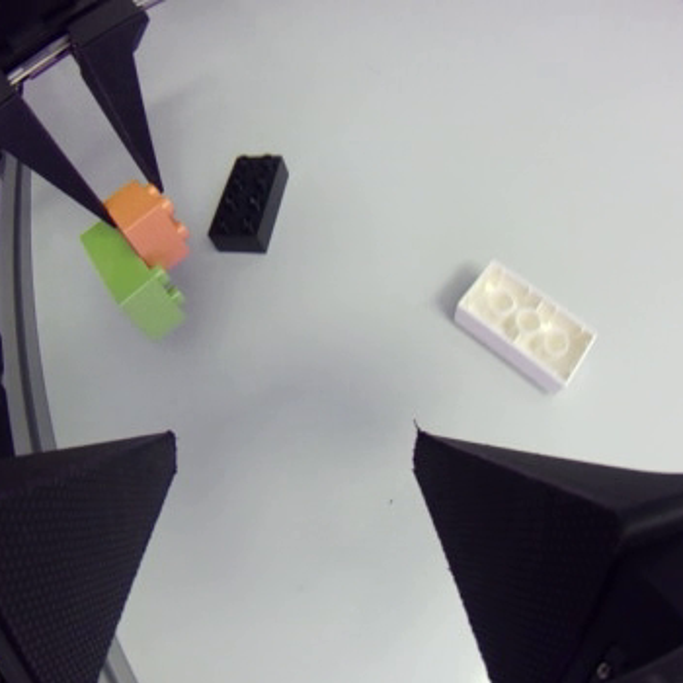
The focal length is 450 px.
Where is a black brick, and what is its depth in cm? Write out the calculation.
Pixel: (246, 205)
Edge pixels: (220, 195), (279, 212)
Span in the image = √((279 - 220)² + (212 - 195)²) = 61 px
Physical span ≈ 3.6 cm
Distance = focal length × physical span / span in the image = 450 × 3.6 / 61 = 26.6 cm
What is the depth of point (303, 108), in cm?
30.5
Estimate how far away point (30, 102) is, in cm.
45.3
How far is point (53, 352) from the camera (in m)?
0.268
